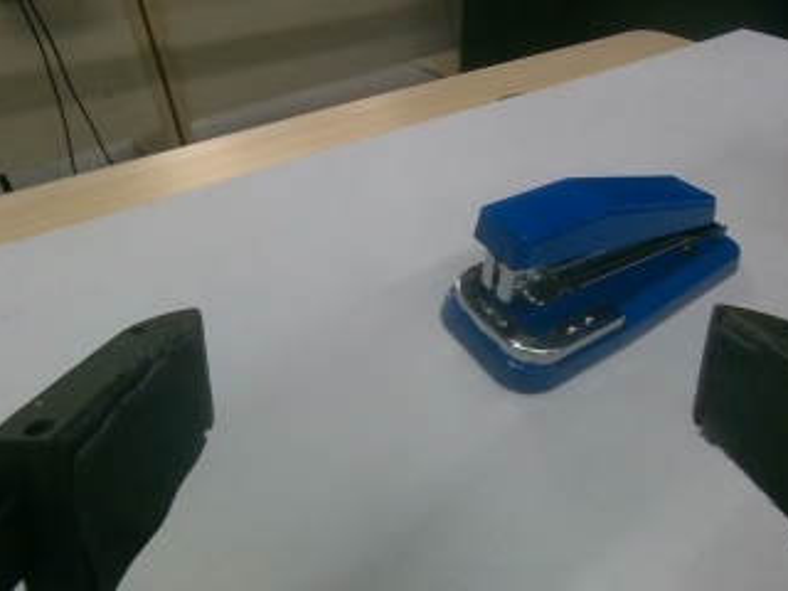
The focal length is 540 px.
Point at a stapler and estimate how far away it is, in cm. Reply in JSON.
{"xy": [611, 247], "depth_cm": 19.3}
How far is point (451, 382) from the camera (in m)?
0.194
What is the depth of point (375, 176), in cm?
30.2
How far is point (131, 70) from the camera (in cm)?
121.2
